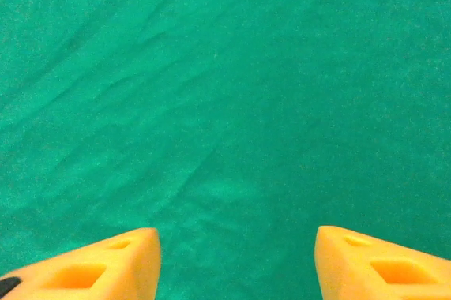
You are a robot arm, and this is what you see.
Please give the horizontal and the vertical move that line up the jaws with the green cloth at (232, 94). Left: 2 millimetres / up: 2 millimetres
Determine the axial distance between the fingertips and the green cloth. 123 millimetres
